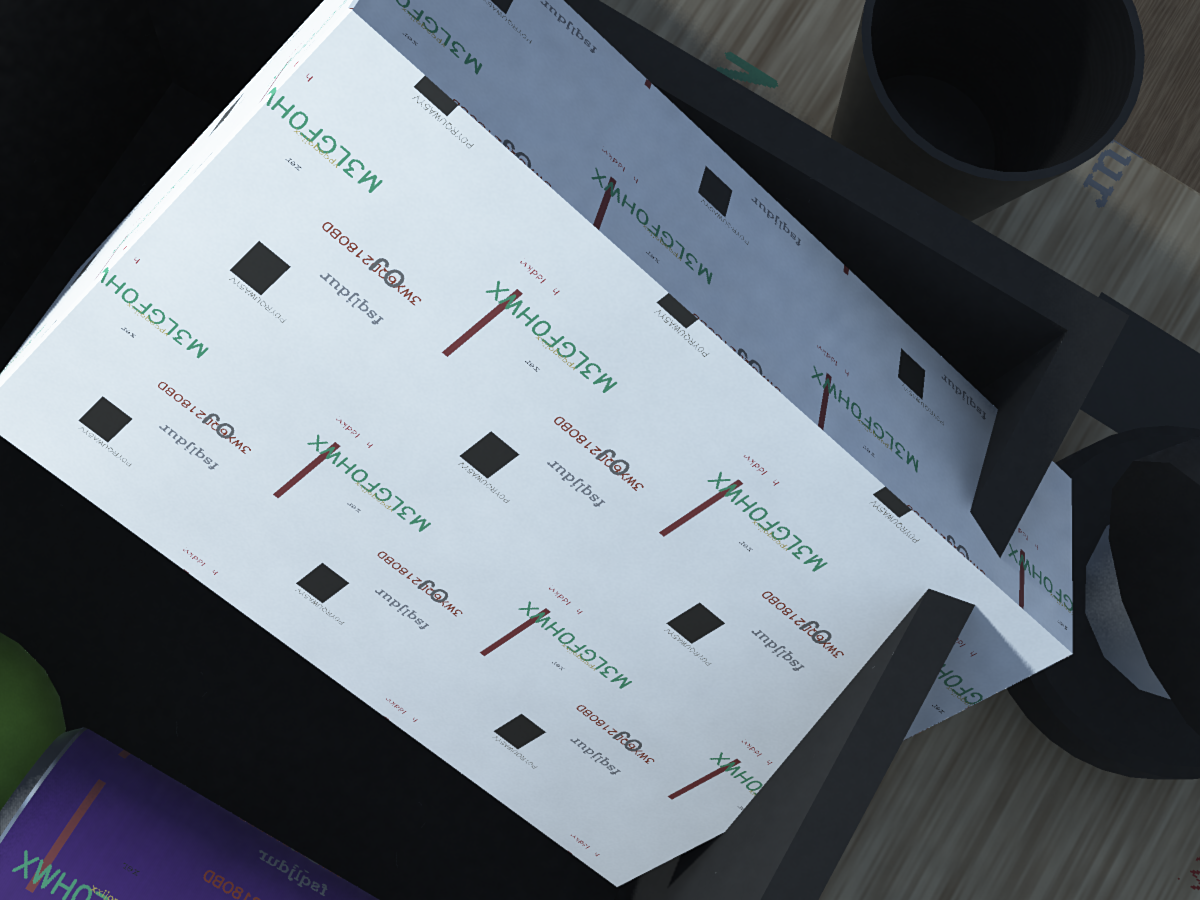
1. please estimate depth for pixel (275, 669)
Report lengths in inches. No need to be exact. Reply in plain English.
About 24 inches.
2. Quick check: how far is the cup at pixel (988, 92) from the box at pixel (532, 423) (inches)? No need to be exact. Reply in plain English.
Roughly 13 inches in a straight line.
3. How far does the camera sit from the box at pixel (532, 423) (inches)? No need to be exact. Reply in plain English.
About 16 inches.
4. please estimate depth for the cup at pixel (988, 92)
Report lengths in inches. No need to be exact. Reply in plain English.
That's 26 inches.
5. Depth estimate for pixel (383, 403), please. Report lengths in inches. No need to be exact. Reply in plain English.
About 16 inches from the camera.
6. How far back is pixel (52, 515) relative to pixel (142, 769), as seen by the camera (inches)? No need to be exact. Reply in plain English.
by 4 inches
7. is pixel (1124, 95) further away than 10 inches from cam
Yep
